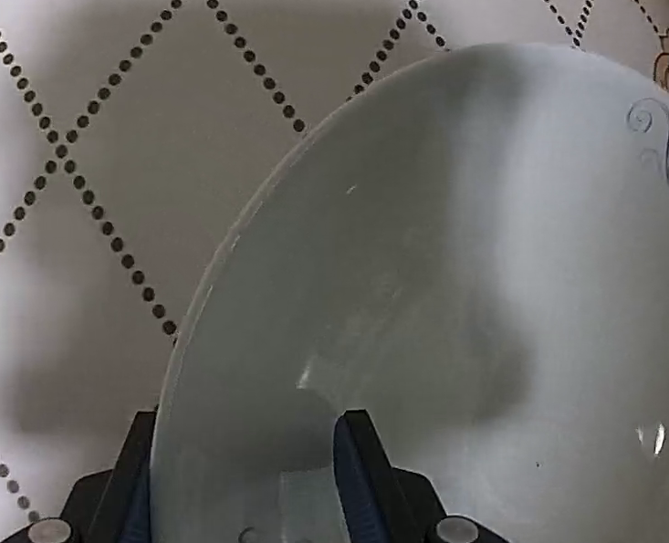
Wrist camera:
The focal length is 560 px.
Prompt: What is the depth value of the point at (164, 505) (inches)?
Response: 4 in.

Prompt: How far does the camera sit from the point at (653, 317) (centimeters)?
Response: 16 cm.

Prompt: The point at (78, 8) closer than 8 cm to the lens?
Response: No.

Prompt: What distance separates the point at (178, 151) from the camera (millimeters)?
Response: 135 mm.

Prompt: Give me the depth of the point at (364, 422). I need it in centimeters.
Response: 11 cm.

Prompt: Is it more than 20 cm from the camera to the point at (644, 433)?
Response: No.

